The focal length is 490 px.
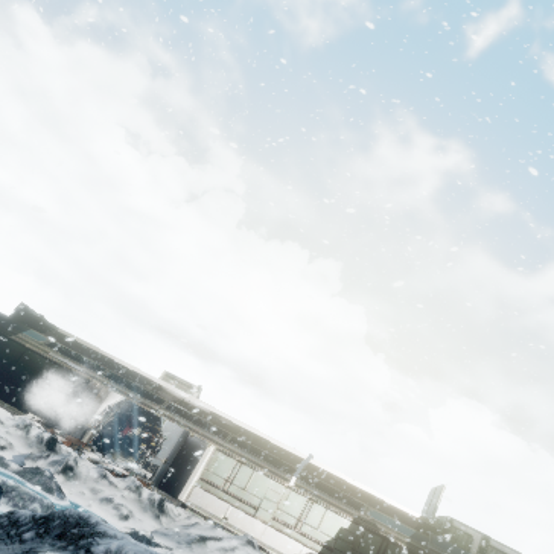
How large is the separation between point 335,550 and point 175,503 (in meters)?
7.02

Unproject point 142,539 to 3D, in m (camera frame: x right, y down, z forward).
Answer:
(-4.13, 8.27, 14.67)

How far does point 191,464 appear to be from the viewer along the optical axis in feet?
70.7

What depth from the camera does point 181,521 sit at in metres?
18.8

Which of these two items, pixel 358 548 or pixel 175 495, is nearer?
pixel 358 548

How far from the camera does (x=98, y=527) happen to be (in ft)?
24.0

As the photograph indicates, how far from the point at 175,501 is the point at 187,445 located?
102 inches

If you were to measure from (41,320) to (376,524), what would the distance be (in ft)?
70.6

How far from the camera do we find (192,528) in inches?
695

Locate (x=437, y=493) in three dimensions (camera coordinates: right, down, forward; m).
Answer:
(9.12, 12.48, 25.55)

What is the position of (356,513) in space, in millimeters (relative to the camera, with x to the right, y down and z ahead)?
(3568, 10654, 20230)

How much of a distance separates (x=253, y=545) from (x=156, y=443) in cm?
1304

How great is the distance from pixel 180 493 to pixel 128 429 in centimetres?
1273

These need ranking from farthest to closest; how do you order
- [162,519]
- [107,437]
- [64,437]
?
[107,437] > [64,437] > [162,519]

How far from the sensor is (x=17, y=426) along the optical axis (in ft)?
61.7

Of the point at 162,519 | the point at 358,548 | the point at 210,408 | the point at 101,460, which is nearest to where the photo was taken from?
the point at 162,519

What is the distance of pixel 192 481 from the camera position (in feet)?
69.5

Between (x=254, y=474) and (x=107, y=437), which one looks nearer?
(x=254, y=474)

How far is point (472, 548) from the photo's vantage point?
20.2m

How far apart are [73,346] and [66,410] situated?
4.97 metres

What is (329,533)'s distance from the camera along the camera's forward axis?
19453 mm

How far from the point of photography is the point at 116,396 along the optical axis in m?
22.7

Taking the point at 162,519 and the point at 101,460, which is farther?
the point at 101,460
